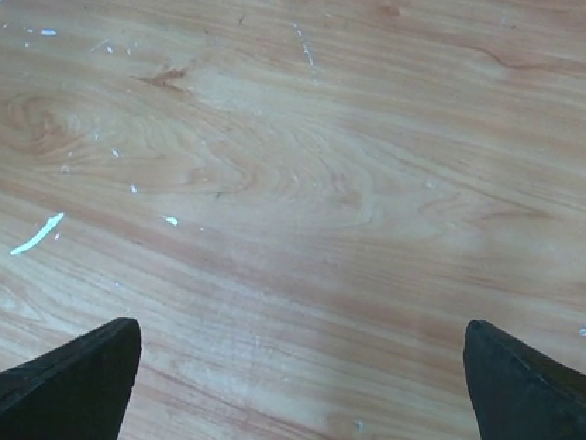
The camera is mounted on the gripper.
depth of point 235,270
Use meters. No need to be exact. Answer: 0.25 meters
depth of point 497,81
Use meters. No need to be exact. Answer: 0.24 meters
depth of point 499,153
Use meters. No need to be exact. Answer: 0.24 meters
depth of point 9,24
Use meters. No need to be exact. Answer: 0.31 meters
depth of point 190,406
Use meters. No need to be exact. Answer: 0.25 meters
